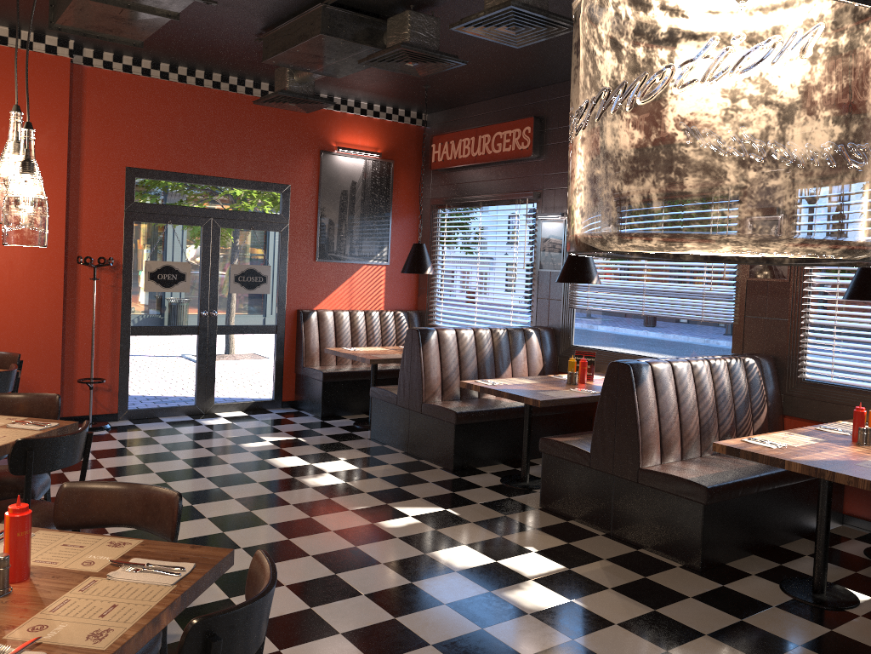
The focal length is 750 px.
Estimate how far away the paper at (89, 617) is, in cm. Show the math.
Edges: (7, 637), (172, 586)
Actual size ≈ 44.8 cm
Size in pixels = √((172 - 7)² + (637 - 586)²) = 173 px
Distance from the camera = focal length · actual size / size in pixels = 750 · 44.8 / 173 = 194.2 cm
